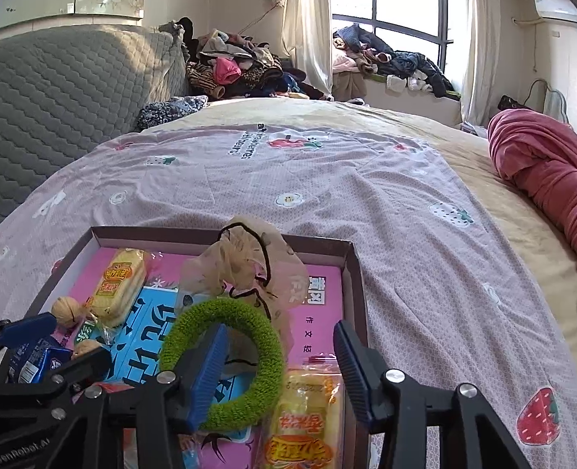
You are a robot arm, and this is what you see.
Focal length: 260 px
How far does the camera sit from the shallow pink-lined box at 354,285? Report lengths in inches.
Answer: 7.9
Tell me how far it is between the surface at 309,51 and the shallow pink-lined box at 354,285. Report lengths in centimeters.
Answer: 226.9
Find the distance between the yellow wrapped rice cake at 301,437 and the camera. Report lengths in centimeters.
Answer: 10.0
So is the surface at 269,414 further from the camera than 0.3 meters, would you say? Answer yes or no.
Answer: no
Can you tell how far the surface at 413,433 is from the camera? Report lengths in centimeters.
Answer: 4.4
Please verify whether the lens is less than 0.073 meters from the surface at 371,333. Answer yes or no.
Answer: no
